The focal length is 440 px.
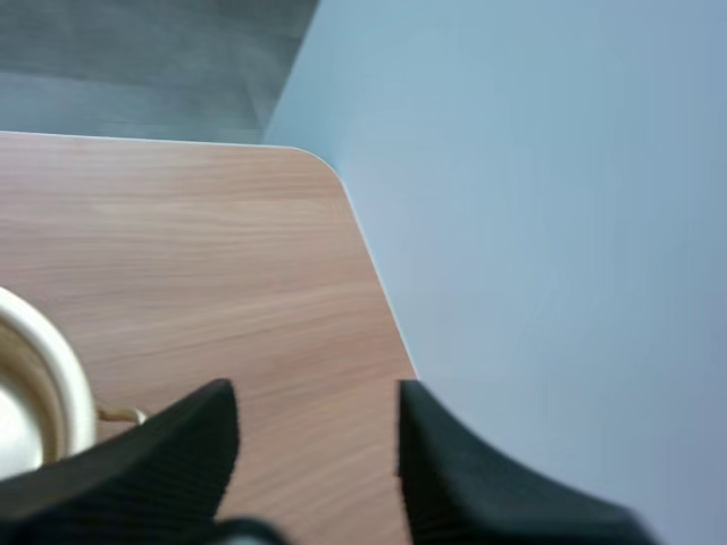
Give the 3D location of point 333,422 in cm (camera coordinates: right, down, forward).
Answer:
(-2.4, 10.6, 31.9)

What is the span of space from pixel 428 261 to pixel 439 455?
0.259m

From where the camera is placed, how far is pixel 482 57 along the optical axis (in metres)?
0.266

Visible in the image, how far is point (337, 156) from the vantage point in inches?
16.39

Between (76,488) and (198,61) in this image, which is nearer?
(76,488)

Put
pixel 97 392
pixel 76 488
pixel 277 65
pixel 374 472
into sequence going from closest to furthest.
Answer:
1. pixel 76 488
2. pixel 97 392
3. pixel 374 472
4. pixel 277 65

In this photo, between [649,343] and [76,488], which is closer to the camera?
[76,488]

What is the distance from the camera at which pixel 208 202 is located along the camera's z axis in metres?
0.348

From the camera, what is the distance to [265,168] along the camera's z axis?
39.3 cm

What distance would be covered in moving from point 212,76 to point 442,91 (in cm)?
133.9

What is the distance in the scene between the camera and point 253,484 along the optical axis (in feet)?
0.901

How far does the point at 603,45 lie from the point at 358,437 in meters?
0.283

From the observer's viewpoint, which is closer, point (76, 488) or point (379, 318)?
point (76, 488)

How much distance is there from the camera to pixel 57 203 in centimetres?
29.0

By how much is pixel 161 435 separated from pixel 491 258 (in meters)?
0.236

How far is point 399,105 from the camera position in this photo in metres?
0.335

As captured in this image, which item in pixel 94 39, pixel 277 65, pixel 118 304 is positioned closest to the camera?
pixel 118 304

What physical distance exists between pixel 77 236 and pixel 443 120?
0.839 ft

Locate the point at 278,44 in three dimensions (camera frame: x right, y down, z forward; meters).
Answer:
(-0.324, -0.861, 1.619)

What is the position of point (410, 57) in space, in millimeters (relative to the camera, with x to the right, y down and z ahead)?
(32, -159, 316)

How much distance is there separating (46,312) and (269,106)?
53.38 inches

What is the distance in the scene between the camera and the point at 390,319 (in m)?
0.387

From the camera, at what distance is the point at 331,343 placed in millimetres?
347
